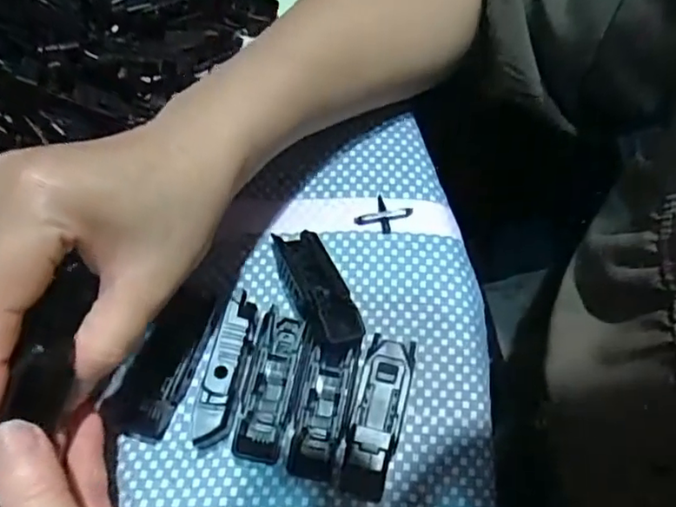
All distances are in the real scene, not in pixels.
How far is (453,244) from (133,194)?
157 millimetres

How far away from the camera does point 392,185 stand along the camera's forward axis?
30.5cm

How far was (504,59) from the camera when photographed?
29.7 cm

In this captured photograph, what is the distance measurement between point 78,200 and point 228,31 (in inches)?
7.07

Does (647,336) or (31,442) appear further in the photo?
(647,336)

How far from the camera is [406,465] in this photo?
0.821 feet

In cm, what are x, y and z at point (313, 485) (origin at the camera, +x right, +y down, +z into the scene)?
(-1.0, 9.7, 24.8)

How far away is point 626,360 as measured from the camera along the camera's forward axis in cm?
28.6

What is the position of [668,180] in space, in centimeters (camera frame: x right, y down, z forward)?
(14.1, -3.1, 25.4)

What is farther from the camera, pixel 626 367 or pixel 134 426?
pixel 626 367

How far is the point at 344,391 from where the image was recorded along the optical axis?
0.832ft

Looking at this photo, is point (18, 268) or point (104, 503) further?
point (104, 503)

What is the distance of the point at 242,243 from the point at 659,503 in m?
0.22

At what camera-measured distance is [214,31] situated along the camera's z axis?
0.33 meters

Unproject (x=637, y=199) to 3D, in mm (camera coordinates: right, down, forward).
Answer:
(139, -25, 276)

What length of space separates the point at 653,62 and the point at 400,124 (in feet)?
0.40

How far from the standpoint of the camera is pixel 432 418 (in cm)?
25.8

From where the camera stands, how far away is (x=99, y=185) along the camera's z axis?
0.634 ft

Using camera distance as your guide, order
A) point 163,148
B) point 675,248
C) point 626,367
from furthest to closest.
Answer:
point 626,367 > point 675,248 > point 163,148

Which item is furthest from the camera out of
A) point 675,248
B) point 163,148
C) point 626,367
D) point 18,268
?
point 626,367

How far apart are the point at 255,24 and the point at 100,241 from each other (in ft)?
0.64

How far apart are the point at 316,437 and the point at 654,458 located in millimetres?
149

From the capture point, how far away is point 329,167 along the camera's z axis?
0.31 m
